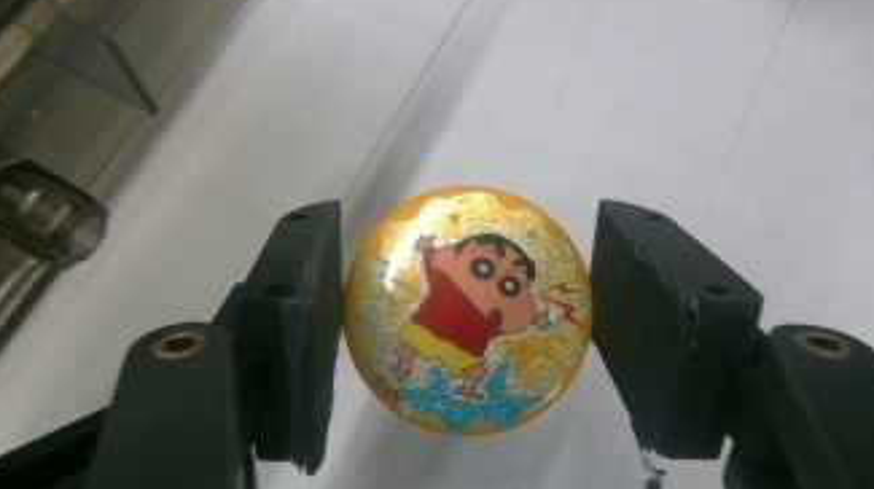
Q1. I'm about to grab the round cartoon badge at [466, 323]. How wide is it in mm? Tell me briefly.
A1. Maybe 41 mm.

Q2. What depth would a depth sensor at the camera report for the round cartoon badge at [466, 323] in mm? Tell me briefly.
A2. Somewhere near 93 mm.

